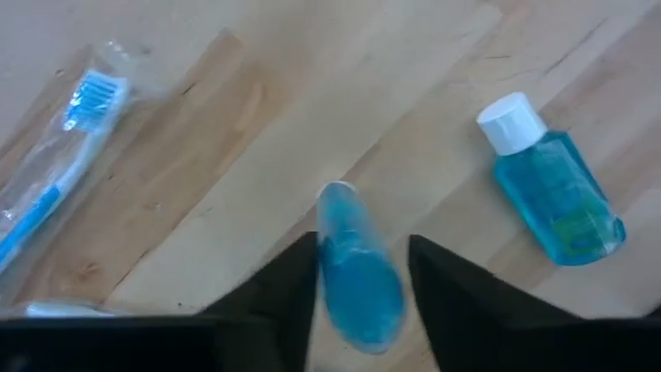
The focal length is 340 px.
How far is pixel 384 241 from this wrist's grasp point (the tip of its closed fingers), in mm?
72

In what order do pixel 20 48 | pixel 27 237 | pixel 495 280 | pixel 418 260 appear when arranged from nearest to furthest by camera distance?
1. pixel 495 280
2. pixel 418 260
3. pixel 20 48
4. pixel 27 237

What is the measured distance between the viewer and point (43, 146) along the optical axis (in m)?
0.161

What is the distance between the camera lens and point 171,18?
14.8cm

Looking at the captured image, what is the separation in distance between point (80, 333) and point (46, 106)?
0.171 m

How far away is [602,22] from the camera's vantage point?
0.152 meters

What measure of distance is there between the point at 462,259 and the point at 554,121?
120 millimetres

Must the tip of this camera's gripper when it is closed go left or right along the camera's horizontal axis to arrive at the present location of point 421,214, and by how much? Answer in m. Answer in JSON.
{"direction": "right", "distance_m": 0.036}

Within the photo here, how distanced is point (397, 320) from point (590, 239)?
126 millimetres

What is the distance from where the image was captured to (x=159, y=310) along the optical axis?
187 millimetres

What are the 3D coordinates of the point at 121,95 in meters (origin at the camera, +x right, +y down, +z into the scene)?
(-0.099, -0.044, 0.154)

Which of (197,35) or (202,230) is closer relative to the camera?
(197,35)

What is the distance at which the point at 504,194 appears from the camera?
17.3 cm

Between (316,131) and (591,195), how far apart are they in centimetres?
13.1

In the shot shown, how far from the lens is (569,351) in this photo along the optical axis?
0.043m

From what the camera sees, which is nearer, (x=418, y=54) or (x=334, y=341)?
(x=418, y=54)

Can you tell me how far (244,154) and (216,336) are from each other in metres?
0.136

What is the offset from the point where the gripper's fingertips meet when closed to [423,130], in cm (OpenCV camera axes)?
(3.4, -4.8, 5.4)

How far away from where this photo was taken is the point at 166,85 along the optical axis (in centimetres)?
15.5

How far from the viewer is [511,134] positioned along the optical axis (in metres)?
0.145

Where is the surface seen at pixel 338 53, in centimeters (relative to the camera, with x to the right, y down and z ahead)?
(0.2, -6.2, 15.3)

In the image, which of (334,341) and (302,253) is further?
(334,341)

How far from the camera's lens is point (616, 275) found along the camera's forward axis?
0.187 meters

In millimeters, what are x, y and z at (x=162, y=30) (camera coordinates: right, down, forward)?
(-77, -71, 149)

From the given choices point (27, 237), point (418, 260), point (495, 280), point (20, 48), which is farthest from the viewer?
point (27, 237)

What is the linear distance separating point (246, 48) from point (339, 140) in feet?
0.196

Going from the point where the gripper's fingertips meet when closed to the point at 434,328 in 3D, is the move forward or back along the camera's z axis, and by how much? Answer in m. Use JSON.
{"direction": "back", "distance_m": 0.024}
